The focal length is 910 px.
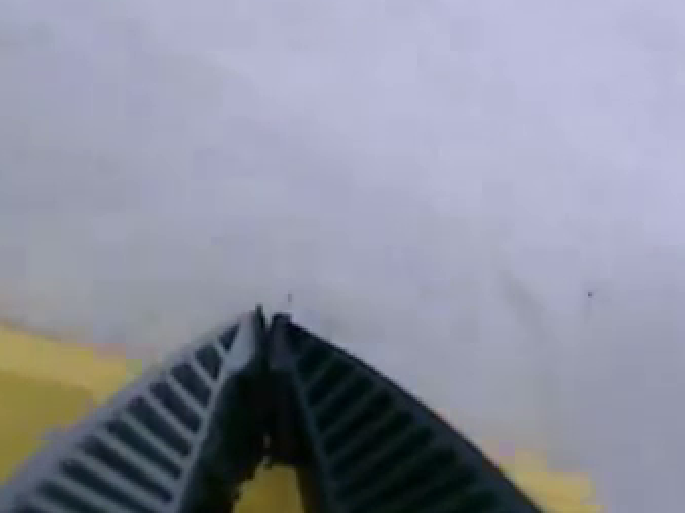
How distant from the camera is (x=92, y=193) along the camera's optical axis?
11.9cm

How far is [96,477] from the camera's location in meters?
0.09

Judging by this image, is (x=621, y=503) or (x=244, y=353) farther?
(x=621, y=503)

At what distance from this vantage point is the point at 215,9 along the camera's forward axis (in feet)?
0.36

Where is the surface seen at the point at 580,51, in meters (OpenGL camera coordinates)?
(0.030, 0.026, -0.115)

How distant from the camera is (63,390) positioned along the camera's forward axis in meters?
0.12

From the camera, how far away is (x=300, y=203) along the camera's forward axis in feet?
0.40

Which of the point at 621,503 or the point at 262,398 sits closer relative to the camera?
the point at 262,398

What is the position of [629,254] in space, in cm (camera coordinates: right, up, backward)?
(3.8, 0.0, -12.4)

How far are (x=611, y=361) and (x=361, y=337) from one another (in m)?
0.04

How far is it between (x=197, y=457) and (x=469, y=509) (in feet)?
0.09

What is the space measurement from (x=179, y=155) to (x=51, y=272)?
0.079 feet

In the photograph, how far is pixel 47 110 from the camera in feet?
0.38

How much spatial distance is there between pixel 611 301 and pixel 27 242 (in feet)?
0.26

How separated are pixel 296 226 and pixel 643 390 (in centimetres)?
5.4

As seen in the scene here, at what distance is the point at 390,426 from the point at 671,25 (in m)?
0.06

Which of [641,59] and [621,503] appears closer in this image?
[641,59]

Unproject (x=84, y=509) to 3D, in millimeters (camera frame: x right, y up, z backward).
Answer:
(-25, -24, -91)

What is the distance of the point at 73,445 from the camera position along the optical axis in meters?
0.10

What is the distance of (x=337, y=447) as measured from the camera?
0.328ft

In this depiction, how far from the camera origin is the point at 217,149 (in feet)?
0.39
